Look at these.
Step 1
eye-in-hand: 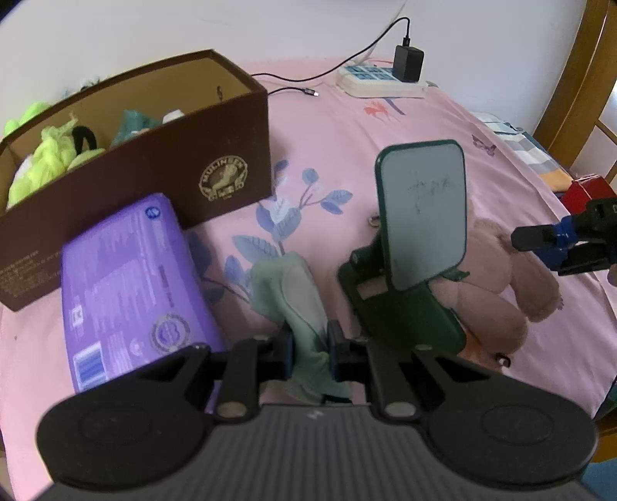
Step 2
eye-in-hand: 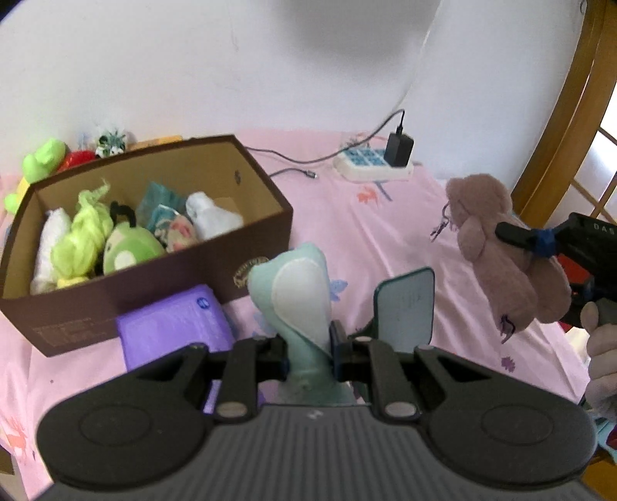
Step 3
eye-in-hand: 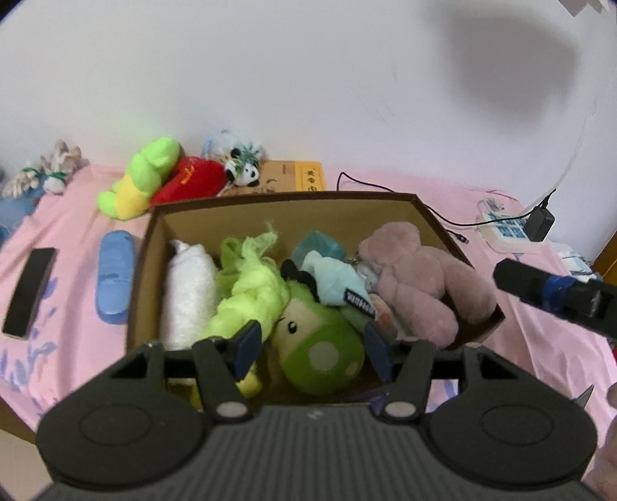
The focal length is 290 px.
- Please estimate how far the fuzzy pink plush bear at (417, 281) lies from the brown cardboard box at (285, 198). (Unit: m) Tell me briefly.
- I'd say 0.165 meters.
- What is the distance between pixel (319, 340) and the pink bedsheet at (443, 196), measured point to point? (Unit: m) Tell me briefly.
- My estimate is 0.494 meters.
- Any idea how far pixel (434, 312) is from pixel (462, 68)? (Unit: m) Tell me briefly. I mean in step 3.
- It's about 0.496 meters.
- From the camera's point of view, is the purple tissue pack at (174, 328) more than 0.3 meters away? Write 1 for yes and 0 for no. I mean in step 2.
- 0
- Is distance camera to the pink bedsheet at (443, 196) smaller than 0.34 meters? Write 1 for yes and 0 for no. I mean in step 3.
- 0
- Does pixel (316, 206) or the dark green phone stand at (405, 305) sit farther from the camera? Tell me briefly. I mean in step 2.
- I think pixel (316, 206).
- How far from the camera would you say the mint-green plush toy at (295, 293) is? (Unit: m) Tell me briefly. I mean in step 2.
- 0.120 meters or so.
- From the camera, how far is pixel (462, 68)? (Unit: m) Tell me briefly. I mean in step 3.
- It's about 0.426 meters away.
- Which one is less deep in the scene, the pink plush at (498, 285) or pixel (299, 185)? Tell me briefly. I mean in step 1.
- Pretty sure it's the pink plush at (498, 285).
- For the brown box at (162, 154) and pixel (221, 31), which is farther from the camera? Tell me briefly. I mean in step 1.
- That's pixel (221, 31).
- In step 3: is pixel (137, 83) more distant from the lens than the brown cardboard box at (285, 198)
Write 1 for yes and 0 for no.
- 1
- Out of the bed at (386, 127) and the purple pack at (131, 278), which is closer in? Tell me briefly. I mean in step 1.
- Closer: the purple pack
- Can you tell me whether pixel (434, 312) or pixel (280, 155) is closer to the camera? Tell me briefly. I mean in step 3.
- That would be pixel (434, 312).
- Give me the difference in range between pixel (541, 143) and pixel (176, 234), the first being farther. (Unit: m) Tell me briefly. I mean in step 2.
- Depth difference is 0.785 meters.
